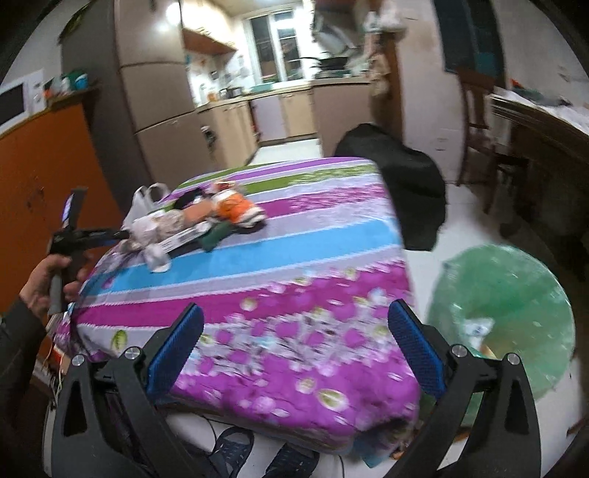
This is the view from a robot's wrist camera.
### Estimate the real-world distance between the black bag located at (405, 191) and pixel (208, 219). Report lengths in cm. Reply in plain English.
About 104.4 cm.

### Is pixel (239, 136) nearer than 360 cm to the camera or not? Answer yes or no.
Yes

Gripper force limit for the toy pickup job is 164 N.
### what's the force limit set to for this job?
164 N

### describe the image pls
A gripper with blue-lined jaws faces a floral and striped cloth with a pile of soft toys on it in a kitchen, with a black bag and a green bag-lined bin to the right and someone's hand holding another device at the left.

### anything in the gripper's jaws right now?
No, the jaws are open and not holding anything.

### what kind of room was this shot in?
a home kitchen

